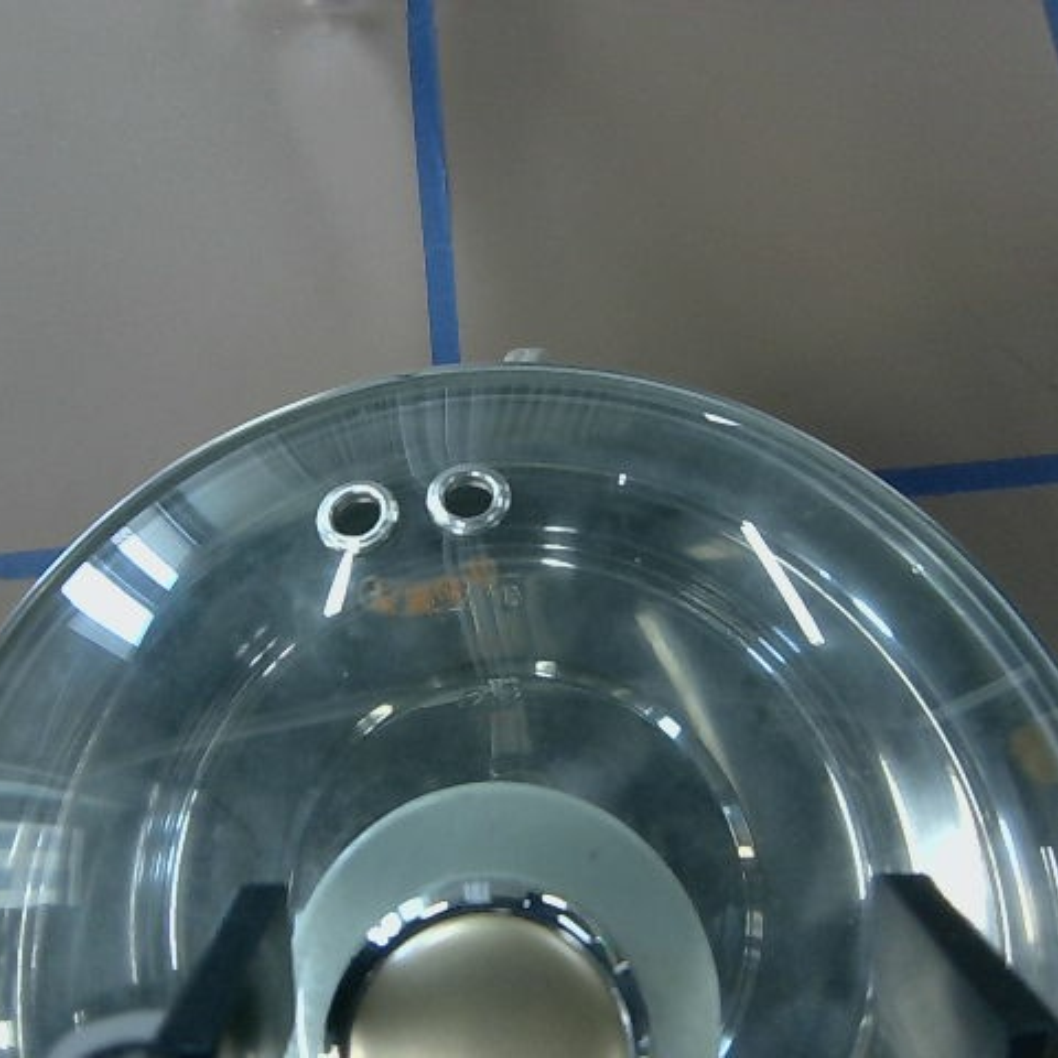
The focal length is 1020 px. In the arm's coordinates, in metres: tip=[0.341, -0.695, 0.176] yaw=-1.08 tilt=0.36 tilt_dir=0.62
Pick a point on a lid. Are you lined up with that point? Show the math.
Lid: at (486, 660)
Going straight down, the gripper lands at: (576, 905)
Error right in the picture ≈ -0.020 m
Error up in the picture ≈ 0.052 m
Picture right, in the arm's axes = (cos(yaw), sin(yaw)) = (cos(-1.08), sin(-1.08)) = (0.471, -0.882)
Picture up, in the arm's axes = (-sin(yaw), cos(yaw)) = (0.882, 0.471)
Move = error right · picture right + error up · picture up = -0.020 · (0.471, -0.882) + 0.052 · (0.882, 0.471) = (0.036, 0.042) m
New position = tip + move = (0.341, -0.695) + (0.036, 0.042) = (0.377, -0.653) m
Distance to move = √(0.036² + 0.042²) = 0.055 m
Lined up (within 0.02 m)? 0.055 ≥ 0.02, so no
